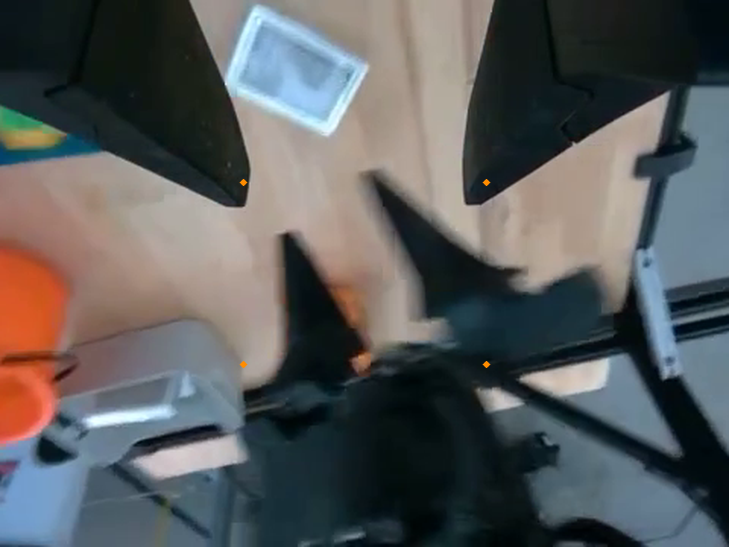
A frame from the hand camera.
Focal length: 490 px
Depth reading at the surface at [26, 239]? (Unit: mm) 485 mm, roughly.
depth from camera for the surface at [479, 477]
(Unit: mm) Close to 176 mm.
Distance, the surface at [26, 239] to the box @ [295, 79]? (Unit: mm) Looks like 308 mm.
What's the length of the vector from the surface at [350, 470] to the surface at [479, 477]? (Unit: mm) roughly 48 mm
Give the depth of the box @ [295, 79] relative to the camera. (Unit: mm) I'd say 377 mm.
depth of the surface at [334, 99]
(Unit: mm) It's about 388 mm away.
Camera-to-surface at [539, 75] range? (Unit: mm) Somewhere near 60 mm.
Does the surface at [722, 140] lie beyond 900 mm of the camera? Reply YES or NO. YES
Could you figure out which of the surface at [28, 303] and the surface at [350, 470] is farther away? Farther: the surface at [28, 303]
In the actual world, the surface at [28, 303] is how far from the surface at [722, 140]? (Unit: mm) About 1700 mm apart.
